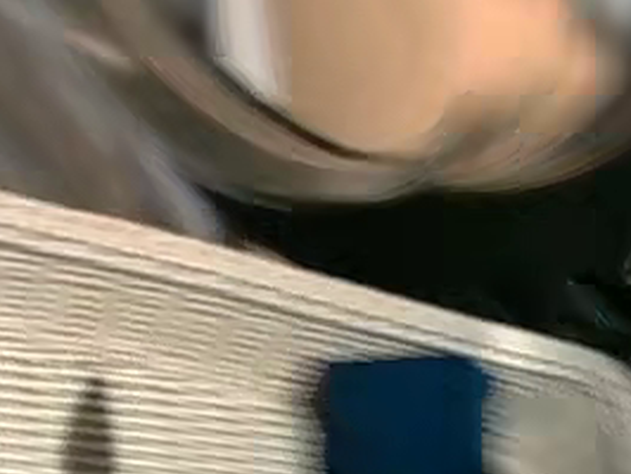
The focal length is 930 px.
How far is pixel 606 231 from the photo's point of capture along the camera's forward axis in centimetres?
36.7

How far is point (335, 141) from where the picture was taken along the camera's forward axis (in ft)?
1.069

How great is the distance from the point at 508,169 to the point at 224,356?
0.416 feet

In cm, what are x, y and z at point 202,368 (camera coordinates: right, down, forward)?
(-4.2, 4.8, 34.4)

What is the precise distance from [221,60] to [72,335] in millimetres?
111

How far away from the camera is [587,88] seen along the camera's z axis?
33.1cm

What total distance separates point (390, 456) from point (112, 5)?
200mm

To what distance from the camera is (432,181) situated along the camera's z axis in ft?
1.195

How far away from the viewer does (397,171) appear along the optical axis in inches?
13.49

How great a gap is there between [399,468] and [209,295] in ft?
0.346

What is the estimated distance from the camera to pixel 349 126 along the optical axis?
1.070 ft

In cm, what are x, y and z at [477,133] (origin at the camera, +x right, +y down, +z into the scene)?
(5.7, -3.7, 34.8)

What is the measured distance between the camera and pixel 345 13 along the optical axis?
31.9cm

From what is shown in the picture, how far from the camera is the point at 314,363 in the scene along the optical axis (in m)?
0.361

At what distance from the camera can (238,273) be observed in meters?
0.314

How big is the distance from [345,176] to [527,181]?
0.077 meters

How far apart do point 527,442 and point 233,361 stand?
0.151 metres

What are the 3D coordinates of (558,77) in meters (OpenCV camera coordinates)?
(0.080, -0.054, 0.330)
